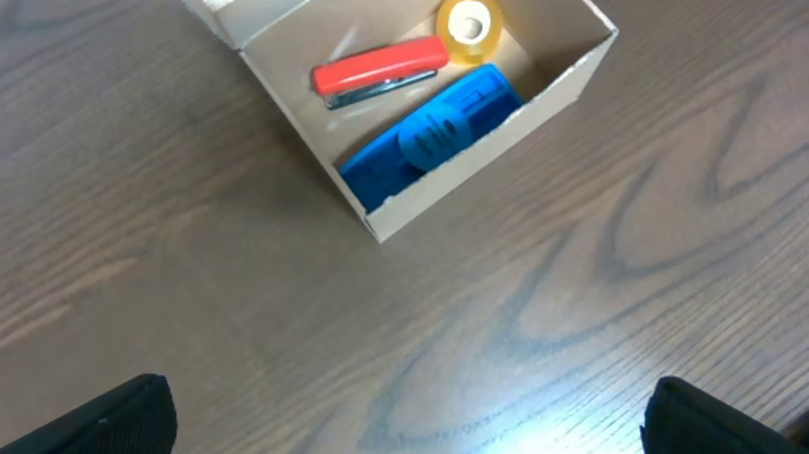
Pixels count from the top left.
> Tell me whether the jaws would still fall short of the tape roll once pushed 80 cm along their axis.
no
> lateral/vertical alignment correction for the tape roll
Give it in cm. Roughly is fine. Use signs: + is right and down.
5, -4
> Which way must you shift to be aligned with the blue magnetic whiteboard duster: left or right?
right
